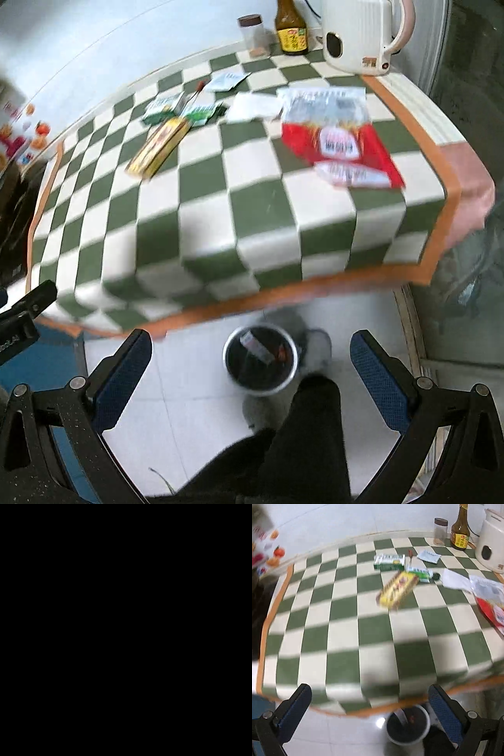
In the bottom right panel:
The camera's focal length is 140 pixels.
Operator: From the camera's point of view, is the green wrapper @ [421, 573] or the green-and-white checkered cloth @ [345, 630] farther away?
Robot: the green wrapper
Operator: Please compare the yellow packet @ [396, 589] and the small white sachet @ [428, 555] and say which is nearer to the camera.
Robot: the yellow packet
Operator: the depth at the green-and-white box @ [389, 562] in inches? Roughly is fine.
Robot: 16 inches
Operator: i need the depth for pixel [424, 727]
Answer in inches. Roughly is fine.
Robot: 24 inches
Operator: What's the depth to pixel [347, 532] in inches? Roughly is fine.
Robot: 19 inches
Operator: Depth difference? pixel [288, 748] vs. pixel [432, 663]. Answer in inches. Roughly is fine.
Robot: 19 inches
